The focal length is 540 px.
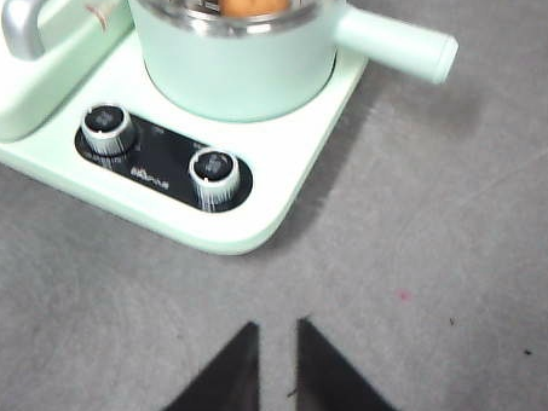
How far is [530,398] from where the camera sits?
1.176 ft

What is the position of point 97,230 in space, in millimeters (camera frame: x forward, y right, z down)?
(415, -134, 19)

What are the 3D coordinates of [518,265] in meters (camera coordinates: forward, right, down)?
(0.408, 0.183, 0.045)

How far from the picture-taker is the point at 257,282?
0.396 metres

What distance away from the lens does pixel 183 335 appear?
374mm

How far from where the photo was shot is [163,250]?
0.407 m

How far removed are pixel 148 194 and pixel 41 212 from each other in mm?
110

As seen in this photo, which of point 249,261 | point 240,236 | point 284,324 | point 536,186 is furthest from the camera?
point 536,186

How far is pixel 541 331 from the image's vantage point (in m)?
0.382

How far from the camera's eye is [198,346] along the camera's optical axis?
1.216 ft

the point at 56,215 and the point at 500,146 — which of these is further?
the point at 500,146

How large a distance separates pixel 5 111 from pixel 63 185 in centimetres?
6.1

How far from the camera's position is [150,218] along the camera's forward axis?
0.362 meters

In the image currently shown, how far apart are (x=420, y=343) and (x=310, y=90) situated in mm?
197

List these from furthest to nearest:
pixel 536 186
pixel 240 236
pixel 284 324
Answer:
pixel 536 186 > pixel 284 324 > pixel 240 236

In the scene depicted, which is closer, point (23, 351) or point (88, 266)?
point (23, 351)

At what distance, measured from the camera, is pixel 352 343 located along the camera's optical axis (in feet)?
1.228

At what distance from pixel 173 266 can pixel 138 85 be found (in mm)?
141

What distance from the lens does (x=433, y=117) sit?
482 mm

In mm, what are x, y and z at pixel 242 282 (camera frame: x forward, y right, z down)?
(396, -23, 56)

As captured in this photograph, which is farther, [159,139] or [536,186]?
[536,186]

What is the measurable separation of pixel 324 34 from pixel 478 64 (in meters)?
0.222

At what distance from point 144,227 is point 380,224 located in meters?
0.182
